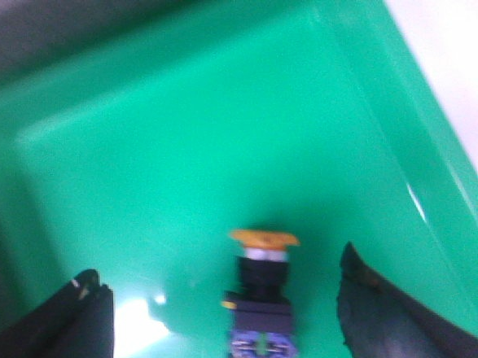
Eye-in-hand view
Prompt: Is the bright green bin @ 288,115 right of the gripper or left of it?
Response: right

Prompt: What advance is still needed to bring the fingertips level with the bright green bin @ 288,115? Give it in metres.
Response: approximately 0.163 metres

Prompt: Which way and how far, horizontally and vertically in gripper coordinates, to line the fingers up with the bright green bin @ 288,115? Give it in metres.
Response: right: 0.044 metres / up: 0.022 metres

